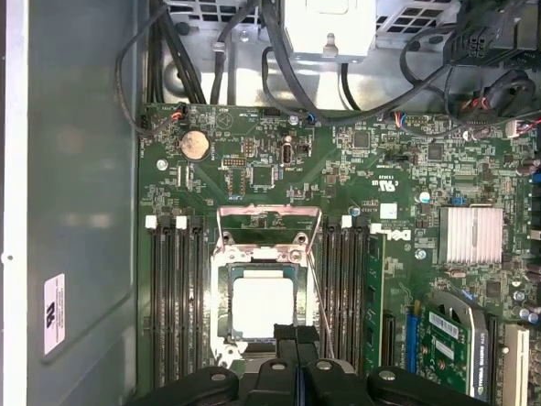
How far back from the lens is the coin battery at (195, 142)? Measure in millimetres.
Estimated at 260 mm.
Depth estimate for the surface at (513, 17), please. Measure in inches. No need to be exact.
Roughly 8 in from the viewpoint.
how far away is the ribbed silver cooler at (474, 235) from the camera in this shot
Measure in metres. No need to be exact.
0.27 m.
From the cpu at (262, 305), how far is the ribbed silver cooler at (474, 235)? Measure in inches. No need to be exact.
Close to 7 in.
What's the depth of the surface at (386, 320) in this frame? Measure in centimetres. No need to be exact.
It's about 27 cm away.
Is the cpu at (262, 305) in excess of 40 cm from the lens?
No
